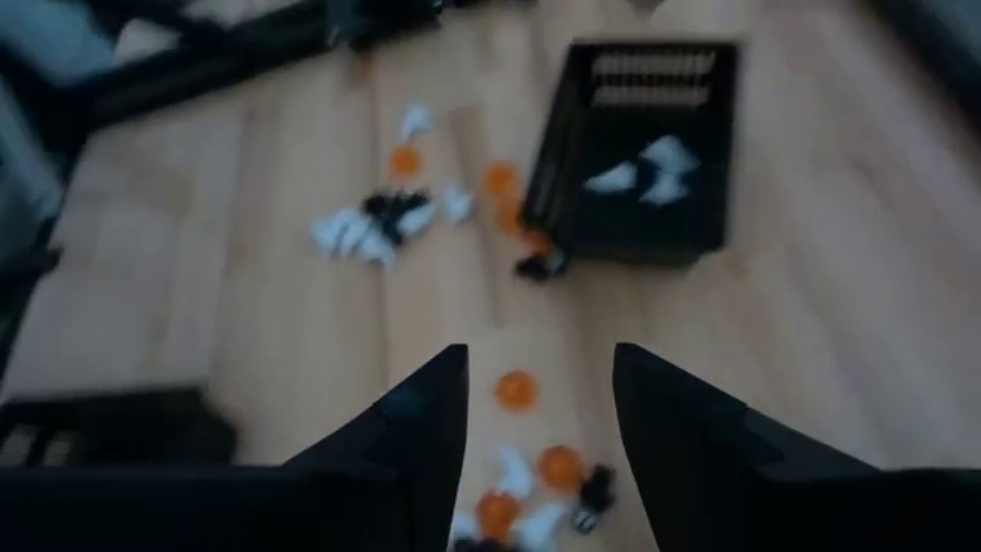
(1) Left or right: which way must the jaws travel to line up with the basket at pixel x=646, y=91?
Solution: right
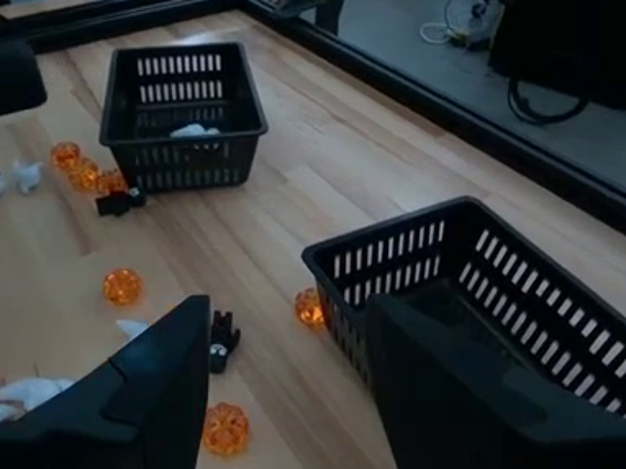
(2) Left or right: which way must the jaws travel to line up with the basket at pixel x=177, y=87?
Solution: left
